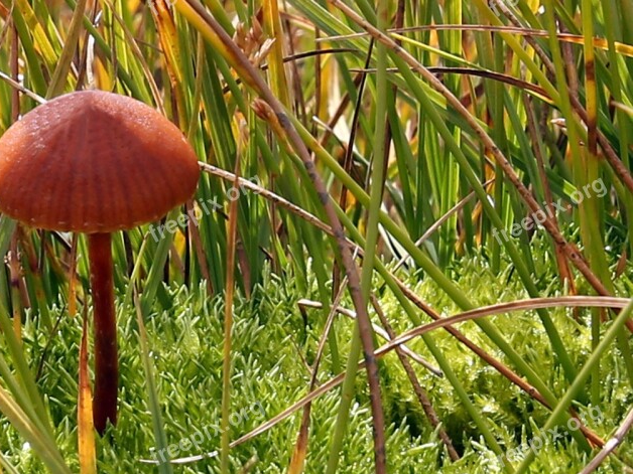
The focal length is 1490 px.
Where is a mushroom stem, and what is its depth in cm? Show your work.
Pixel: (103, 331)
Endpoints: (101, 232), (103, 432)
Span in pixels = sqrt((103 - 101)^2 + (432 - 232)^2) = 200 px
Physical span: about 4.0 cm
Distance from the camera = focal length * physical span / span in pixels = 1490 * 4.0 / 200 = 29.8 cm
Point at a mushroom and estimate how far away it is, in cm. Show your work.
Pixel: (92, 190)
Endpoints: (86, 91), (113, 423)
Span in pixels = sqrt((113 - 86)^2 + (423 - 91)^2) = 333 px
Physical span: about 6.0 cm
Distance from the camera = focal length * physical span / span in pixels = 1490 * 6.0 / 333 = 26.8 cm
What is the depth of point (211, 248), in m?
0.35
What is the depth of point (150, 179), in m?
0.27
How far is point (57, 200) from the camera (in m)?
0.27
